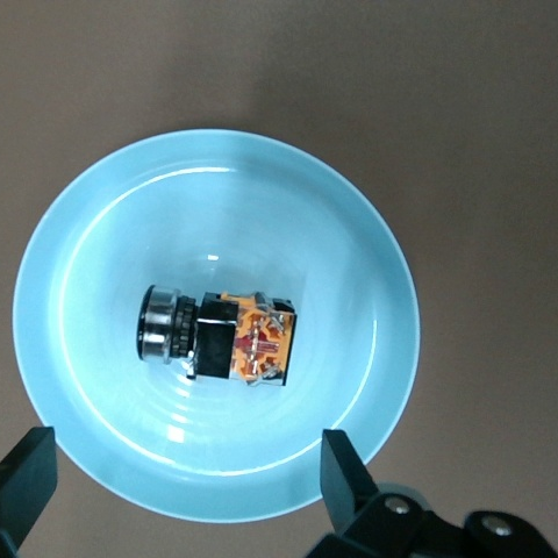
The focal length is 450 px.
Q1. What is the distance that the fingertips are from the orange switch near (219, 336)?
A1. 4.8 centimeters

